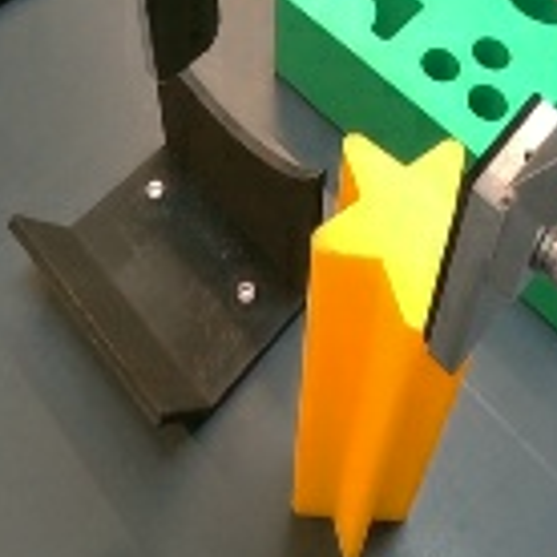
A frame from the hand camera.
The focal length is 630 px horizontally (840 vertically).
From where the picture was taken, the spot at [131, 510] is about 289 mm away.
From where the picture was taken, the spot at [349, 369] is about 205 mm away.
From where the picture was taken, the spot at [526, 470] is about 301 mm away.
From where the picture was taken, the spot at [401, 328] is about 164 mm away.
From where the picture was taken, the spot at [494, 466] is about 302 mm away.
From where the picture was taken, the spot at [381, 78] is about 351 mm away.
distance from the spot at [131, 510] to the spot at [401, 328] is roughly 175 mm
